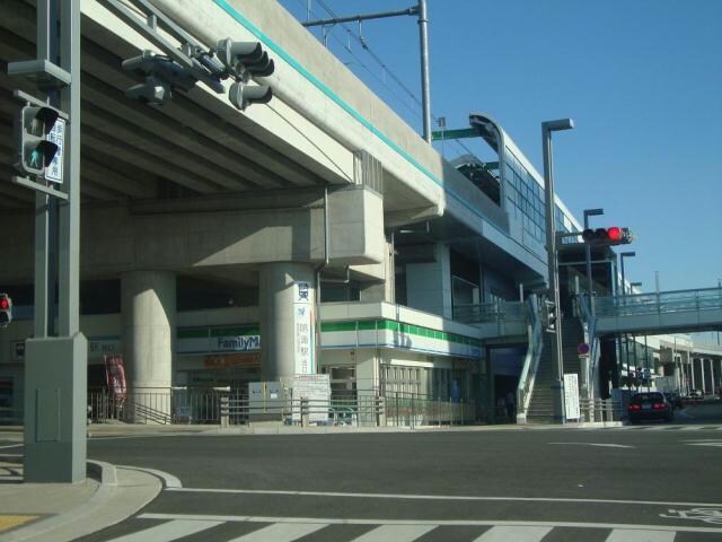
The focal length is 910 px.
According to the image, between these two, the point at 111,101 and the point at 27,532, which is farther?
the point at 111,101

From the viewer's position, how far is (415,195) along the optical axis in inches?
1535

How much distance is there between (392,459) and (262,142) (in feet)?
51.1

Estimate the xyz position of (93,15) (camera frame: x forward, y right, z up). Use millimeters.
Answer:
(19297, -5674, 5411)

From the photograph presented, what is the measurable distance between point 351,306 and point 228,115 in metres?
12.8

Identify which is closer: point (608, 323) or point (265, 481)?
point (265, 481)

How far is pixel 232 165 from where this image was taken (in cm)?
3102

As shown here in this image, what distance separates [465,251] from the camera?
5269cm

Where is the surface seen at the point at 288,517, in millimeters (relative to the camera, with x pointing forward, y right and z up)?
(9695, -774, -2623)

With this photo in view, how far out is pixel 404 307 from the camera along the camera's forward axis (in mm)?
38312

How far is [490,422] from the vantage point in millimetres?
49000

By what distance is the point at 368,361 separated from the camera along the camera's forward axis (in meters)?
36.9

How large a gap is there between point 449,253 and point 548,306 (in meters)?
17.7

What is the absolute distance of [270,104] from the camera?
2717cm

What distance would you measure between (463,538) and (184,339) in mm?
31081

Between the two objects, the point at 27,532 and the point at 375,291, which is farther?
the point at 375,291

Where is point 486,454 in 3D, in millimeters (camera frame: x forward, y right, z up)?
(16031, 2213, -3225)

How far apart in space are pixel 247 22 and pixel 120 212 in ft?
42.6

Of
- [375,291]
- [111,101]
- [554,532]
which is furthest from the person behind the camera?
[375,291]

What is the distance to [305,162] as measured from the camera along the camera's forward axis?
30.7 metres

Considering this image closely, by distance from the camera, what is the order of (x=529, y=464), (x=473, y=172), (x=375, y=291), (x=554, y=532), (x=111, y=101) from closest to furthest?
1. (x=554, y=532)
2. (x=529, y=464)
3. (x=111, y=101)
4. (x=375, y=291)
5. (x=473, y=172)

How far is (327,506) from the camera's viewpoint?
1044 cm

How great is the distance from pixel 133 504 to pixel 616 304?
36.9 metres
